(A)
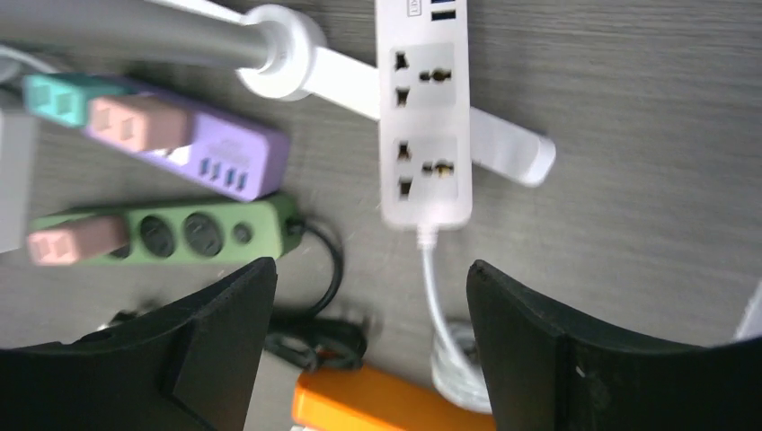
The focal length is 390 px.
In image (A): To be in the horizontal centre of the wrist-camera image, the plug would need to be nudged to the right.
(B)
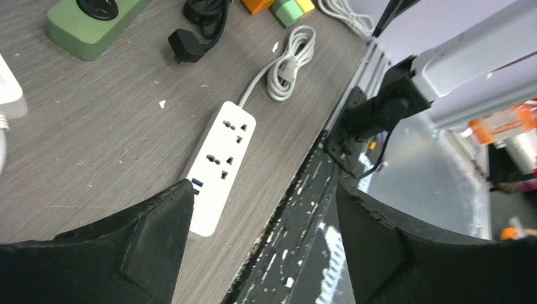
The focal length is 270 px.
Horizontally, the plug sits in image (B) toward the left.
